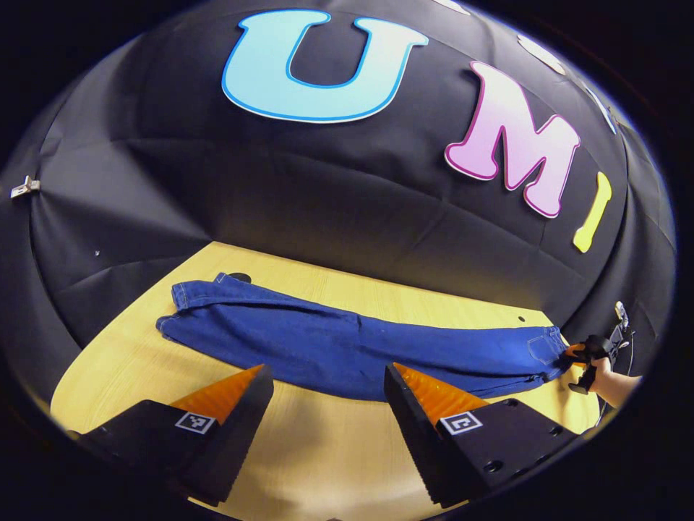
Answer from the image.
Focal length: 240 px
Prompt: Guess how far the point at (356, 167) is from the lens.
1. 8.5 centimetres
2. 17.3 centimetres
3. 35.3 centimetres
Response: 3.

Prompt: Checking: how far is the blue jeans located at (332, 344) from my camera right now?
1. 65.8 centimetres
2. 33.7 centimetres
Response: 2.

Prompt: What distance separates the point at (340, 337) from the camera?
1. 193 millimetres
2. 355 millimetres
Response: 2.

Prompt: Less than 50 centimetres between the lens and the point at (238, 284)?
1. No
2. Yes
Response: 2.

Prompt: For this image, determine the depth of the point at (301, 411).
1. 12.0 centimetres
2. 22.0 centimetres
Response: 2.

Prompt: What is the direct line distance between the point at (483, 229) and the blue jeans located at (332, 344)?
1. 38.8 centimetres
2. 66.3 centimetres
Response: 1.

